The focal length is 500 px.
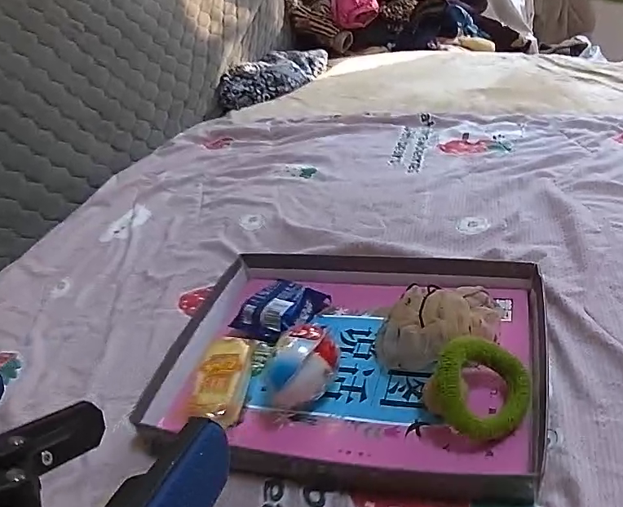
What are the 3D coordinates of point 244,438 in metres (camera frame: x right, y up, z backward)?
(-0.056, -0.136, -0.360)

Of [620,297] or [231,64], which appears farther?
[231,64]

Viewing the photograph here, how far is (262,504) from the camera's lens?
311 mm

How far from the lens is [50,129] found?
2.732ft

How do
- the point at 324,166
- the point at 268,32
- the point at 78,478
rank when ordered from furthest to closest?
the point at 268,32, the point at 324,166, the point at 78,478

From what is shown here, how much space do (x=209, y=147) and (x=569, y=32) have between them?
218.7 cm

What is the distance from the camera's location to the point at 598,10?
2.11m

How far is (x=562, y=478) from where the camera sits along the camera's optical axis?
267mm

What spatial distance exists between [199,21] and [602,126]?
3.412 feet

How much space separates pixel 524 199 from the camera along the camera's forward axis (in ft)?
1.83

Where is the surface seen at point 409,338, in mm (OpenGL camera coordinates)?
(74, -65, -372)

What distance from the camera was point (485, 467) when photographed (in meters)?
0.29

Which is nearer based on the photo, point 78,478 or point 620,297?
point 78,478

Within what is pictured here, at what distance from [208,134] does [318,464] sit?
79.2 centimetres

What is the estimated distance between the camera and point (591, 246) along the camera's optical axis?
0.46 m

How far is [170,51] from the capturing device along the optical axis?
1.14m

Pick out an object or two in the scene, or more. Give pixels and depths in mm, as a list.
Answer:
- shallow box (346, 464): 291 mm
- green scrunchie (480, 387): 350 mm

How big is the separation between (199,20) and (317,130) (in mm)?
625
